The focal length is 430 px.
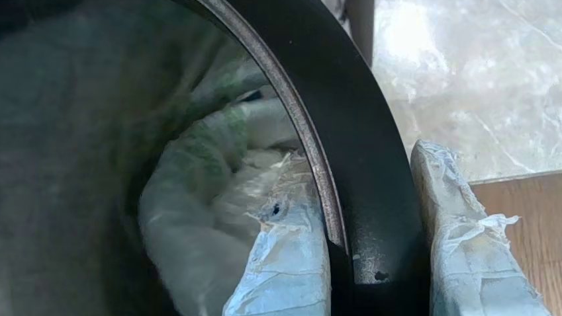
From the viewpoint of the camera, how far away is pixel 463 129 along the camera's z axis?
2.107 feet

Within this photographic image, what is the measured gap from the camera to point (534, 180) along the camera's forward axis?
0.601 meters

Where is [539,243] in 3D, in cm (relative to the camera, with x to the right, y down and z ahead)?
(37.7, 12.5, 57.6)

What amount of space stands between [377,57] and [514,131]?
0.810 ft

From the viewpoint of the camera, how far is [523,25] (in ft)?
2.205

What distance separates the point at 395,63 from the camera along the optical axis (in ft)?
2.273

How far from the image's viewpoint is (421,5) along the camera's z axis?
714 mm

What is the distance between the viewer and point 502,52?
0.665 metres

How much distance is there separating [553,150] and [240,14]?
639 mm

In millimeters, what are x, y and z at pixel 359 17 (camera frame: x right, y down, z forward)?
(101, -178, 544)

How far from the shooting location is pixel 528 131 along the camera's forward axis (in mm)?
622

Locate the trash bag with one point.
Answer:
(192, 231)

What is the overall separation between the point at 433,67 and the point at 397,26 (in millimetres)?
96

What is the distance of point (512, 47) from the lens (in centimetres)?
66.4
